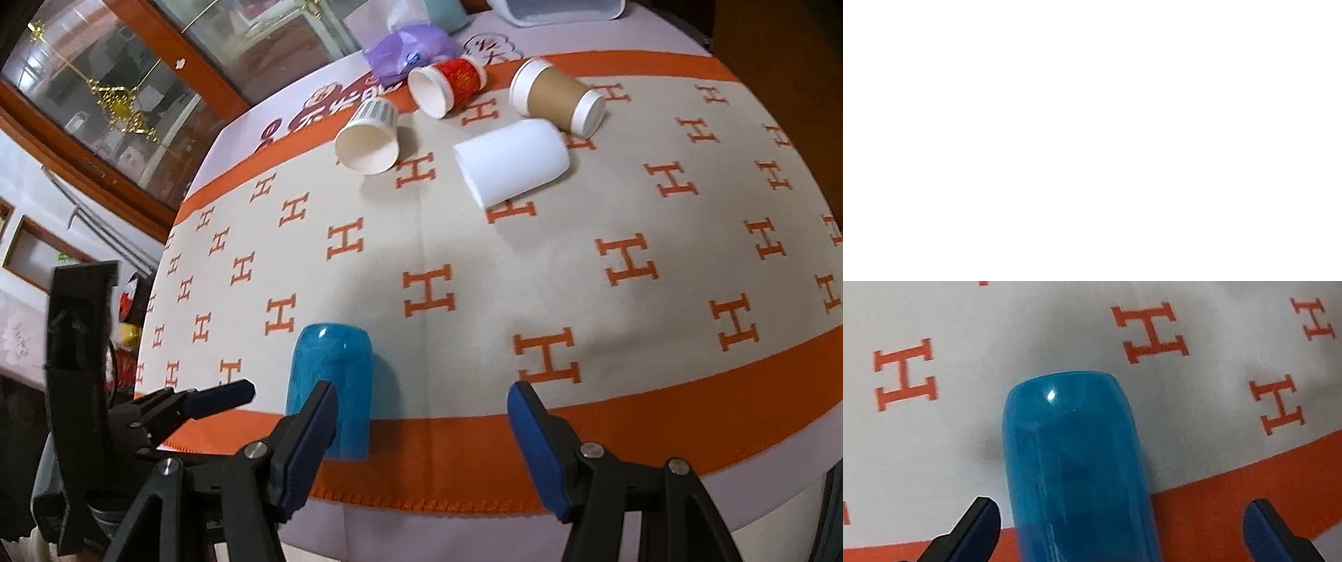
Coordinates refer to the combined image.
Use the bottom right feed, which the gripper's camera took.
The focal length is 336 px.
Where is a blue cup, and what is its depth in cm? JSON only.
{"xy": [1078, 485], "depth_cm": 14.4}
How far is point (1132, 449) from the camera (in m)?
0.16
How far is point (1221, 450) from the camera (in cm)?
22.6
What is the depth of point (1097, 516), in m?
0.14
